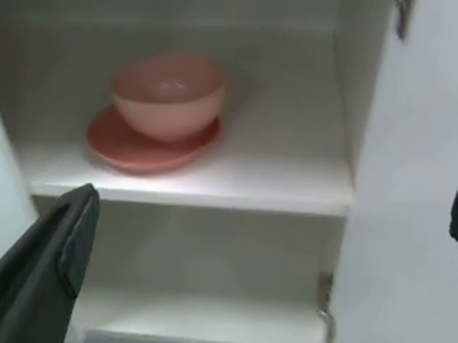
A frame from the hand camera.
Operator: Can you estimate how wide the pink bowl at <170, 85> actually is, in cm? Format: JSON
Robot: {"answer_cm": 12.1}
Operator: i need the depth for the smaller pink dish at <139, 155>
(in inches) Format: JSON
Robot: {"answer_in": 20.9}
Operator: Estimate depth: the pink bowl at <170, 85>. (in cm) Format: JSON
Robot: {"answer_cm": 60.4}
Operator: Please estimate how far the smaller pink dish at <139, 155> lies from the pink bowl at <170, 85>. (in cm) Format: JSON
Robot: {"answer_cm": 12.7}
